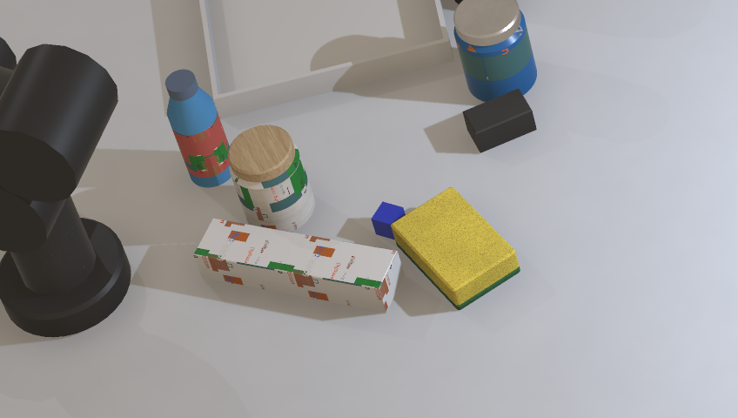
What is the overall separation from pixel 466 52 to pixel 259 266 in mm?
299

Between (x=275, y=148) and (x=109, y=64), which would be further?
(x=109, y=64)

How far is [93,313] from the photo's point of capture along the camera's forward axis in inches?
111.87

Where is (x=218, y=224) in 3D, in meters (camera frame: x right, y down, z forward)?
(-0.146, 0.015, 2.861)

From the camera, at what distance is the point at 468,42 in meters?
2.882

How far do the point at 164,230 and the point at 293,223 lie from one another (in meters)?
0.139

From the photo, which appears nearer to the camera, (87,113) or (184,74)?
(87,113)

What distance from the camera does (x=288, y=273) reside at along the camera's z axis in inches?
110.40

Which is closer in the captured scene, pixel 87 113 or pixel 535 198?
pixel 87 113

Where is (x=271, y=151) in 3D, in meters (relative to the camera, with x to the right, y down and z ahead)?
(-0.094, -0.056, 2.831)

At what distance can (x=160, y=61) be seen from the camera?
3.082 meters

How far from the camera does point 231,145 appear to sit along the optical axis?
284.6 centimetres

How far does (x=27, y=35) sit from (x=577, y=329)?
759 mm

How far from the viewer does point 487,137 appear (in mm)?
2889

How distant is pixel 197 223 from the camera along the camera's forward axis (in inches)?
114.92

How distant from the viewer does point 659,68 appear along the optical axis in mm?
2928

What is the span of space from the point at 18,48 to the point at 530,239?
651mm

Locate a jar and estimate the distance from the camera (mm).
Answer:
[493,48], 2879 mm

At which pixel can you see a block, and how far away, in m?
(499, 120), 2.884 m
